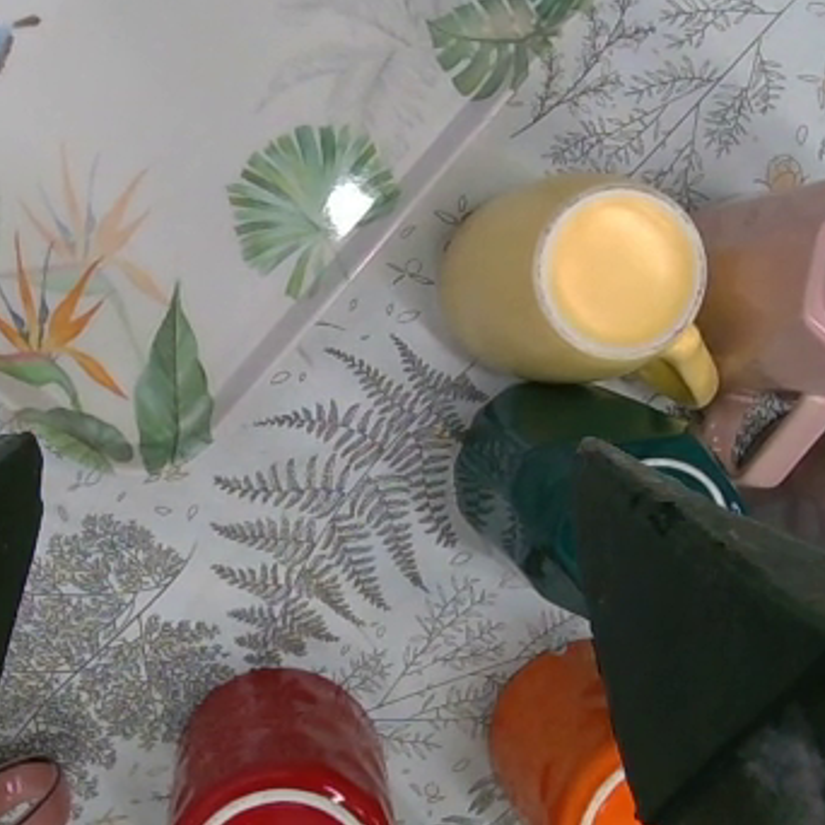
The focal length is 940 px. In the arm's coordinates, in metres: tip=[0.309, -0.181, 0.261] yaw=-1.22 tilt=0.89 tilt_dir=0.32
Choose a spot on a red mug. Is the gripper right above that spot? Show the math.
Red mug: at (283, 799)
Spot straight below the gripper: (280, 397)
Gap right in the picture ~ 0.003 m
Gap up in the picture ~ -0.132 m
Picture right, in the arm's axes = (cos(yaw), sin(yaw)) = (cos(-1.22), sin(-1.22)) = (0.344, -0.939)
Picture up, in the arm's axes = (-sin(yaw), cos(yaw)) = (0.939, 0.344)
Move = gap right * picture right + gap up * picture up = 0.003 * (0.344, -0.939) + (-0.132) * (0.939, 0.344) = (-0.123, -0.048) m
Goal = tip + move = (0.309, -0.181) + (-0.123, -0.048) = (0.186, -0.229) m
Distance to move = sqrt((-0.123)**2 + (-0.048)**2) = 0.132 m
Lined up (within 0.02 m)? 0.132 >= 0.02, so no
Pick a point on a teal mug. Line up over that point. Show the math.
Teal mug: at (529, 430)
Spot straight below the gripper: (280, 397)
Gap right in the picture ~ 0.090 m
Gap up in the picture ~ -0.008 m
Picture right, in the arm's axes = (cos(yaw), sin(yaw)) = (cos(-1.22), sin(-1.22)) = (0.344, -0.939)
Picture up, in the arm's axes = (-sin(yaw), cos(yaw)) = (0.939, 0.344)
Move = gap right * picture right + gap up * picture up = 0.090 * (0.344, -0.939) + (-0.008) * (0.939, 0.344) = (0.023, -0.087) m
Goal = tip + move = (0.309, -0.181) + (0.023, -0.087) = (0.332, -0.268) m
Distance to move = sqrt(0.023**2 + (-0.087)**2) = 0.090 m
Already lined up (within 0.02 m)? 0.090 >= 0.02, so no
